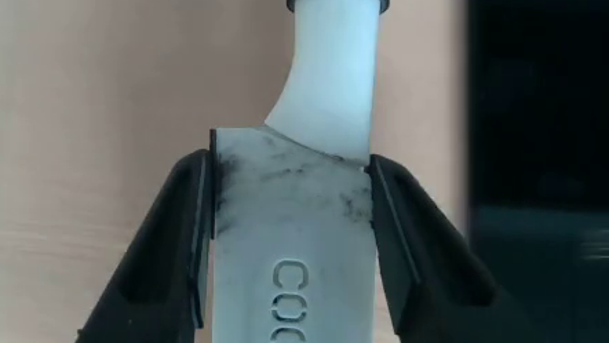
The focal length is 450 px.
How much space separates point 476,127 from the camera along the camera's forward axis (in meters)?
0.225

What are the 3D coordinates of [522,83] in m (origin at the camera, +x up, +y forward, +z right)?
(0.043, 0.233, 0.107)

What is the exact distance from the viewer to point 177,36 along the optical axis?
0.214 metres

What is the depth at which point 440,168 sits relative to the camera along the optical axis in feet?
0.713

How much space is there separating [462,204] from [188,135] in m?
0.131

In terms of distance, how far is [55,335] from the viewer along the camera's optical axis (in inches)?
6.90

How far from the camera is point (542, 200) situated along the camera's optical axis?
0.221 meters

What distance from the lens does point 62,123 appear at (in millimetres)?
196

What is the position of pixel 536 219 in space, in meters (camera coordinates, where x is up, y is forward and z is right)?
(-0.023, 0.219, 0.107)

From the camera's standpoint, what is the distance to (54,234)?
0.184 m

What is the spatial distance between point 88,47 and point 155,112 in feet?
0.153

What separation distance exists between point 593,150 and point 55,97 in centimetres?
25.8

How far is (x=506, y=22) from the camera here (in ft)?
0.783

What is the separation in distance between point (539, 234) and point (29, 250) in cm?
22.9

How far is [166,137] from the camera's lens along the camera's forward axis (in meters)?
0.202

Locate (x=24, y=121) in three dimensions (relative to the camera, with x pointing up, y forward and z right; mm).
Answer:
(23, 193, -129)

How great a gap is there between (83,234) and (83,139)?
4.4 centimetres

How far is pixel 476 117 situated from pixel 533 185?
0.041 m
